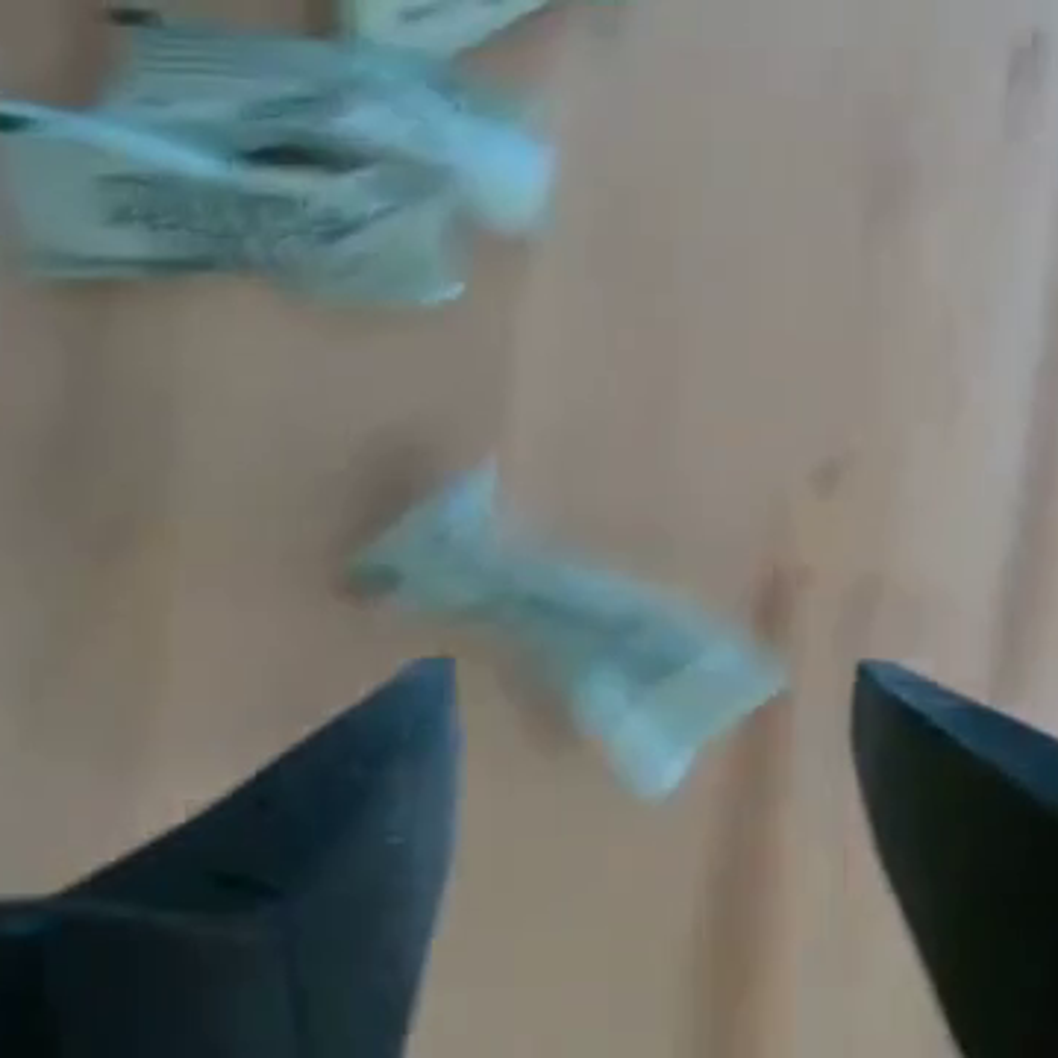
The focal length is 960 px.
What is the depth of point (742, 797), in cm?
15.7
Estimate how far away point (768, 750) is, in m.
0.157
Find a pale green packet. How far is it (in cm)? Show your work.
Position in the image: (656, 671)
Endpoints: (418, 509), (719, 735)
Size in the image = √((719 - 418)² + (735 - 509)²) = 376 px
Actual size ≈ 6.0 cm
Distance from the camera = focal length · actual size / size in the image = 960 · 6.0 / 376 = 15.3 cm
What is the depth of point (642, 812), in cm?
15.4
